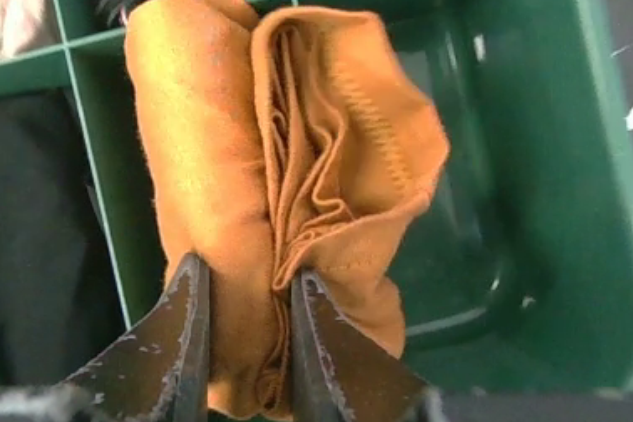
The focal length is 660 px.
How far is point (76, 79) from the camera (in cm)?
17.0
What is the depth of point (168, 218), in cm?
14.4
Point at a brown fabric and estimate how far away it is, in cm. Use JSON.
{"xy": [297, 151], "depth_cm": 14.0}
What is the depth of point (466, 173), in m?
0.223
